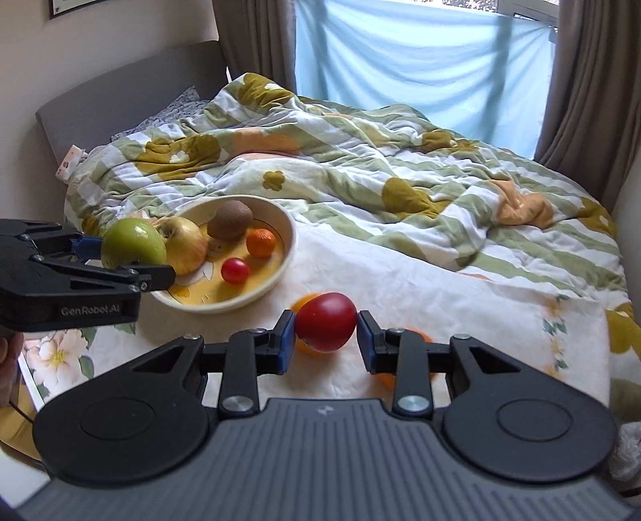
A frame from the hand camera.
Q: nearer the camera? the point at (139, 46) or the red tomato-like fruit at (327, 327)
Answer in a sentence.
A: Of the point at (139, 46) and the red tomato-like fruit at (327, 327), the shallower in depth is the red tomato-like fruit at (327, 327).
Q: what depth is the point at (105, 106) at
Answer in a sentence.
A: Relative to the camera, the point at (105, 106) sits at a depth of 925 mm.
Q: i need the depth for the point at (546, 319)
Answer in a sentence.
A: The point at (546, 319) is at a depth of 278 mm.
